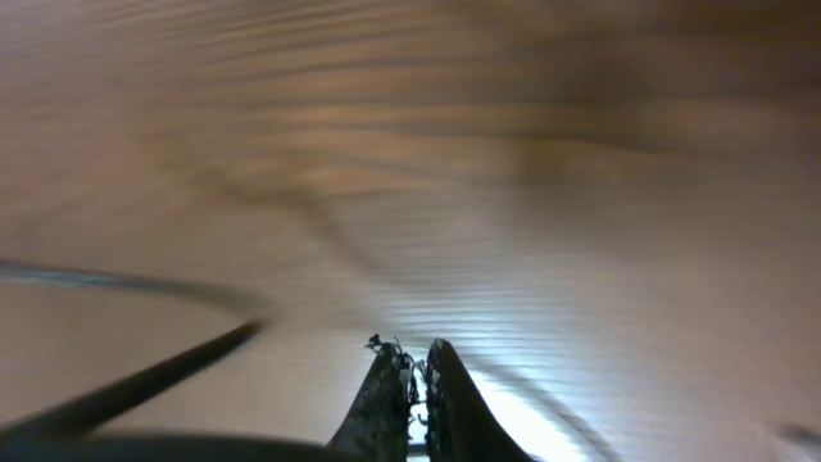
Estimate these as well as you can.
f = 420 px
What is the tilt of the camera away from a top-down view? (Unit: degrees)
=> 16
